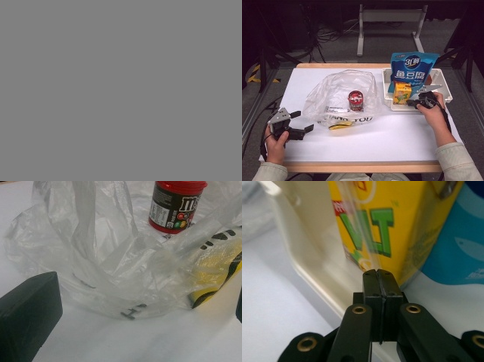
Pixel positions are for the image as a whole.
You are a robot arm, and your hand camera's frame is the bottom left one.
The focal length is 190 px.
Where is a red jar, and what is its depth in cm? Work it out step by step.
Pixel: (175, 204)
Endpoints: (151, 200), (196, 209)
Span in the image = sqrt((196 - 151)**2 + (209 - 200)**2) = 46 px
Physical span ~ 6.2 cm
Depth = focal length * physical span / span in the image = 190 * 6.2 / 46 = 25.6 cm
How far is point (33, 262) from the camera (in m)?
0.192
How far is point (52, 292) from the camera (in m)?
0.080
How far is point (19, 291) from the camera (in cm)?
7.0
